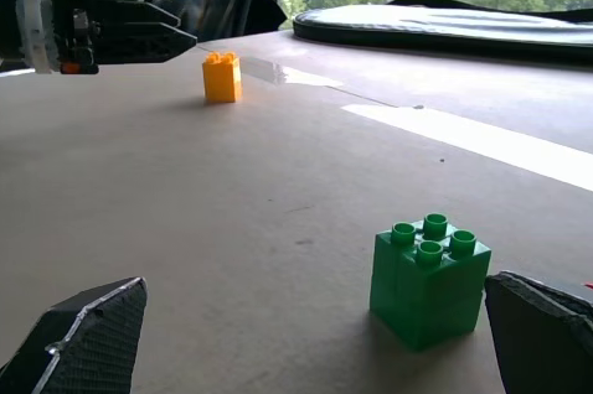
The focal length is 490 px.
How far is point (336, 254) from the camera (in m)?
0.249
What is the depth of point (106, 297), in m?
0.086
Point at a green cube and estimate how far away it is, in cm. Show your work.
Location: (431, 280)
Edge pixels: (423, 348), (436, 215)
Span in the image = sqrt((436 - 423)**2 + (348 - 215)**2) = 134 px
Real span ~ 5.2 cm
Depth = focal length * real span / span in the image = 490 * 5.2 / 134 = 19.0 cm
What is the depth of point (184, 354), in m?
0.195
